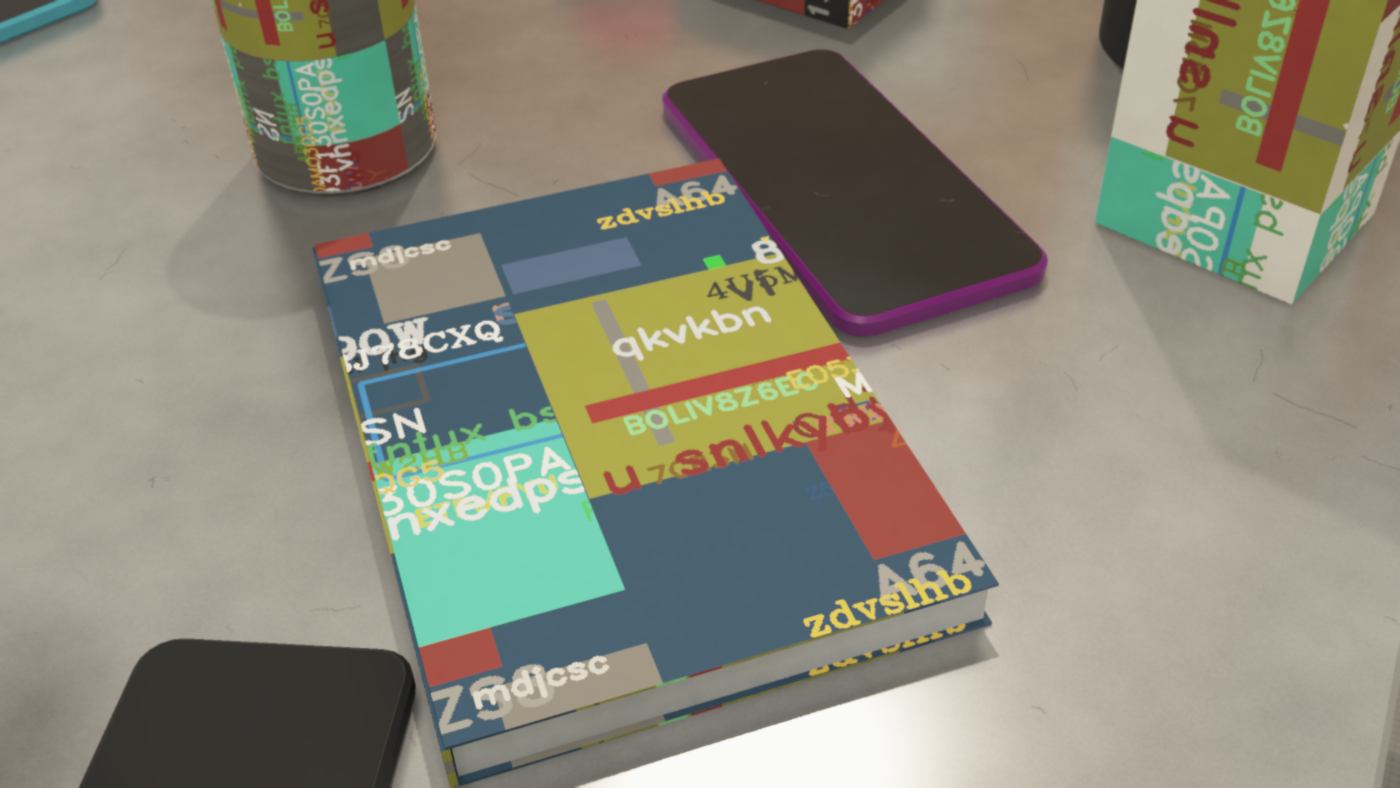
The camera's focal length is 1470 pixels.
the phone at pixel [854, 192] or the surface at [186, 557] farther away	The phone at pixel [854, 192]
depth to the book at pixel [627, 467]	0.392 meters
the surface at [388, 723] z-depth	0.342 meters
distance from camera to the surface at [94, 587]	0.386 meters
